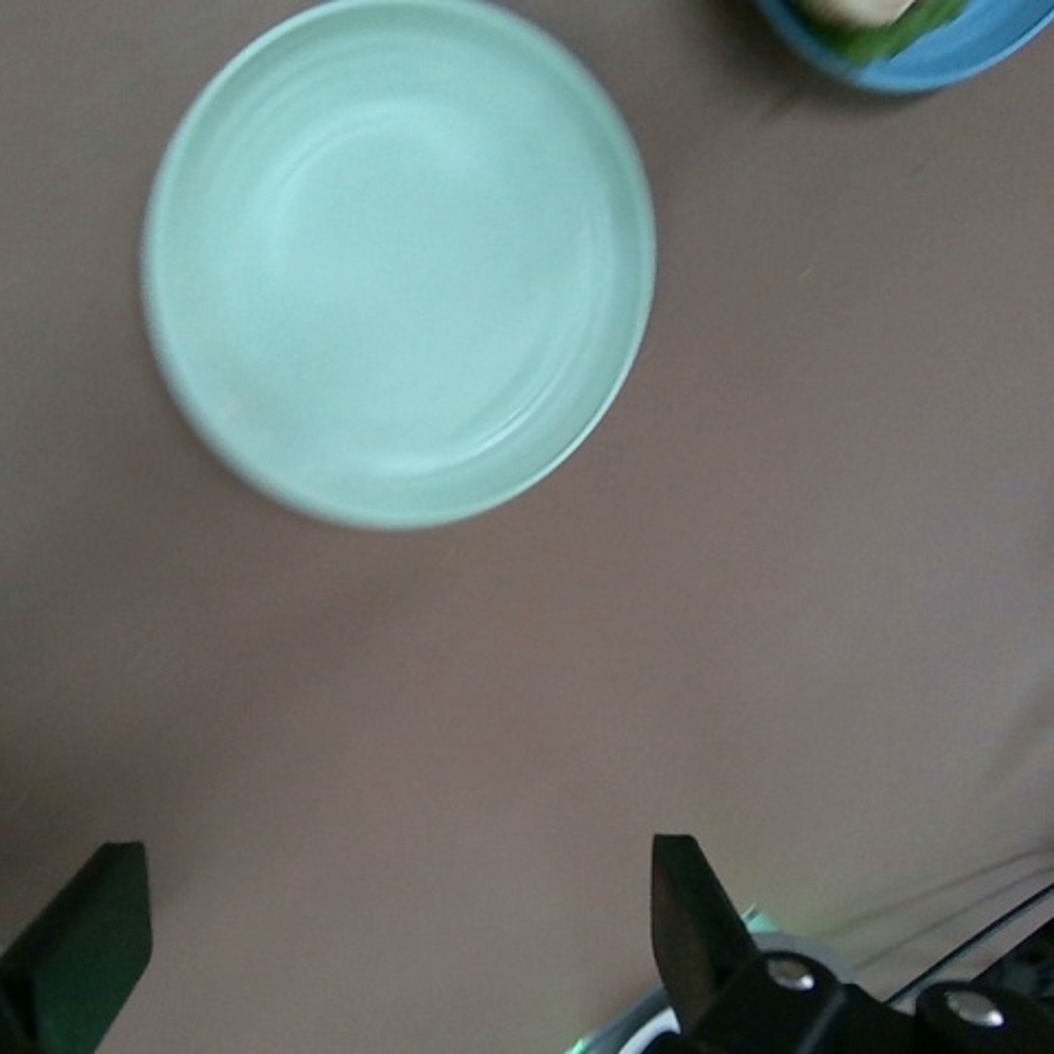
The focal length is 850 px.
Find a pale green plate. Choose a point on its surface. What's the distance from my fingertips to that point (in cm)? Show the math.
Where the fingertips would meet: at (405, 858), depth ≈ 16.4 cm
Pale green plate: at (396, 264), depth ≈ 34.3 cm
Ahead = object depth - fingertip depth = 34.3 - 16.4 = 17.9 cm
Right of the fingertips ≈ -1.5 cm
Down from the fingertips ≈ -17.2 cm
Straight-line distance = √(ahead² + right² + down²) = √(17.9² + (-1.5)² + (-17.2)²) = 24.9 cm
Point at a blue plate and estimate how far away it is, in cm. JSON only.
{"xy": [947, 55], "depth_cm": 35.6}
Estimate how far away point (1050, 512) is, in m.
0.50
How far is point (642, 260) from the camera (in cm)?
35.8
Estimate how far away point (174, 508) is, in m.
0.36
